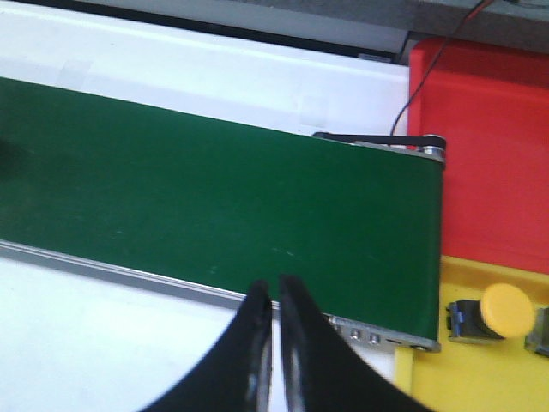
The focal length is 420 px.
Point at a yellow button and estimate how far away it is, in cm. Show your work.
Pixel: (508, 312)
Opposite edges: (480, 310), (533, 310)
Apparent size = 533 - 480 = 53 px
Physical size ≈ 3.7 cm
Distance = focal length × physical size / apparent size = 420 × 3.7 / 53 = 29.3 cm
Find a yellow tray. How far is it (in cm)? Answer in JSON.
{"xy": [500, 377], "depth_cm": 35.1}
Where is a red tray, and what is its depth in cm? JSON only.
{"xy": [483, 99], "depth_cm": 47.7}
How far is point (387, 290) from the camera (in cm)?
31.5
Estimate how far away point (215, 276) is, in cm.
31.7
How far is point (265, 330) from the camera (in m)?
0.09
